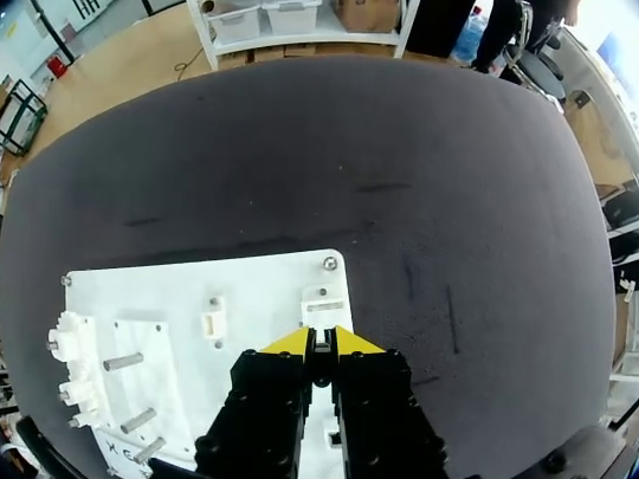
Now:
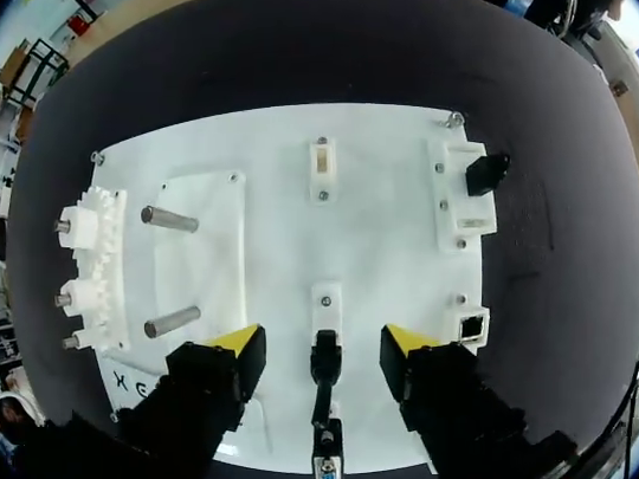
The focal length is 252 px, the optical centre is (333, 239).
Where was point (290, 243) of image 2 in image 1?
[204, 375]
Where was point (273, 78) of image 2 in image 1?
[181, 225]
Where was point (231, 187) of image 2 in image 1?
[158, 334]
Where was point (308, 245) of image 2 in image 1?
[216, 378]
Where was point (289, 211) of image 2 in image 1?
[200, 353]
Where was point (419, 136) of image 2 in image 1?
[295, 285]
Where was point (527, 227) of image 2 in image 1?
[423, 341]
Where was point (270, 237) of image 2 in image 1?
[191, 370]
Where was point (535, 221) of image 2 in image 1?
[434, 333]
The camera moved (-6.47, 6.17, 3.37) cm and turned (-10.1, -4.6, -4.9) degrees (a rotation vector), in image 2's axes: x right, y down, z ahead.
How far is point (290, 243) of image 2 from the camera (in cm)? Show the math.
Same point in image 1: (204, 375)
Lens distortion: too large to triangulate
Depth by eye ≈ 13.3 cm
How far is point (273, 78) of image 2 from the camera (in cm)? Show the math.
Same point in image 1: (181, 225)
Lens distortion: too large to triangulate
Depth by eye ≈ 14.9 cm
